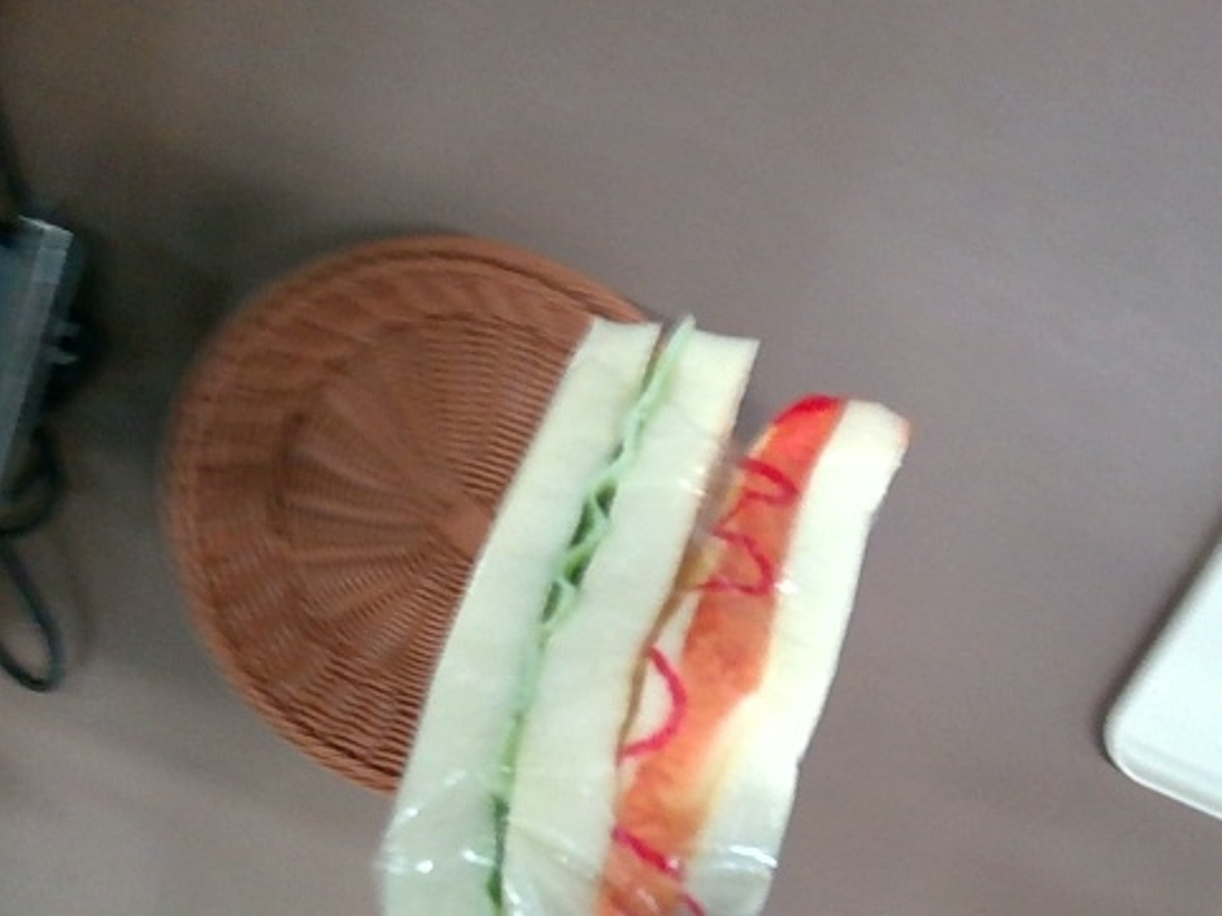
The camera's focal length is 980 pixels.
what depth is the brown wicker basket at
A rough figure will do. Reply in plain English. Along the camera's viewing axis, the brown wicker basket is 512 millimeters out.
